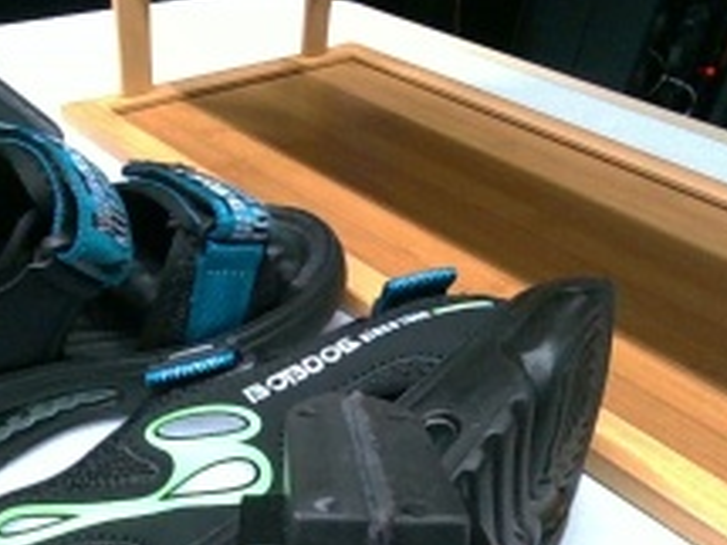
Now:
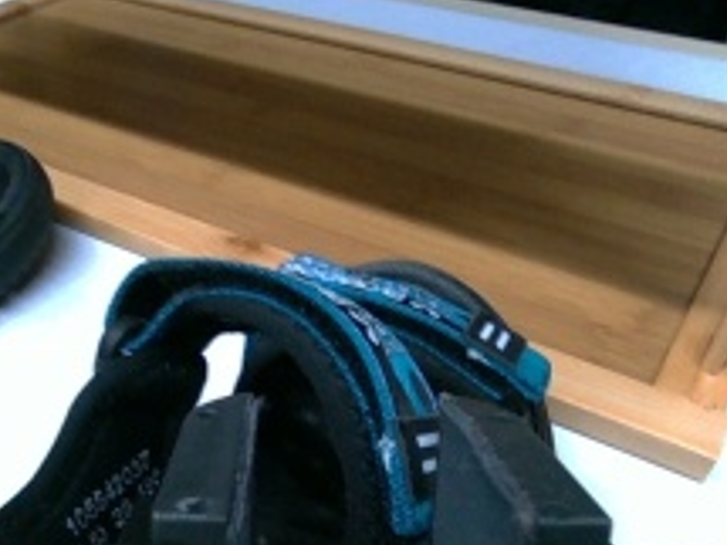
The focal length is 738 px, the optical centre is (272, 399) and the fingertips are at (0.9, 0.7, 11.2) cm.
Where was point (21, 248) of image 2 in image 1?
[306, 328]
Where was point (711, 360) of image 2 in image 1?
out of view
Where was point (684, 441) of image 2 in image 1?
out of view
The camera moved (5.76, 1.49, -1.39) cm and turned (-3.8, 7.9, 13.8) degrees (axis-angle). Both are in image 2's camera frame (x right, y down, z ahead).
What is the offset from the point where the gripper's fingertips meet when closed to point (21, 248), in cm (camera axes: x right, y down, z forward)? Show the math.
In image 1: (306, 328)
Lens distortion: small
Corrected for the turn = (306, 328) rotated by (3.8, -7.9, -13.8) degrees = (181, 284)
Disparity in x = 181 - 21 = 160 px
Pixels from centre = 181 - 272 = -91 px
Depth = (focal length * move right - pixels from centre * move ahead) / disparity = (738 * 5.76 - (-91) * (-1.39)) / 160 = (4250.88 - 126.49) / 160 = 4124.39 / 160 = 25.8 cm
Right of the camera = (x - centre x) * depth / focal length = (21 - 272) * 25.8 / 738 = -8.8 cm
Down from the camera = (y - centre y) * depth / focal length = (248 - 399) * 25.8 / 738 = -5.3 cm
From the fingertips = (right, down, depth) - fingertips = (-8.8, -5.3, 25.8) - (0.9, 0.7, 11.2) = (-9.7, -6.0, 14.6) cm
If I closed now, would that point be between the fingertips? no
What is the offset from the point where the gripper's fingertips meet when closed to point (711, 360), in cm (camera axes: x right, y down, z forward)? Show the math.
In image 1: out of view, so can't triangulate
Estimated depth ~ 21.3 cm
Right of the camera = (x - centre x) * depth / focal length = (711 - 272) * 21.3 / 738 = 12.7 cm
Down from the camera = (y - centre y) * depth / focal length = (360 - 399) * 21.3 / 738 = -1.1 cm
From the fingertips = (right, down, depth) - fingertips = (12.7, -1.1, 21.3) - (0.9, 0.7, 11.2) = (11.8, -1.8, 10.1) cm
If I closed now, would that point be between the fingertips? no
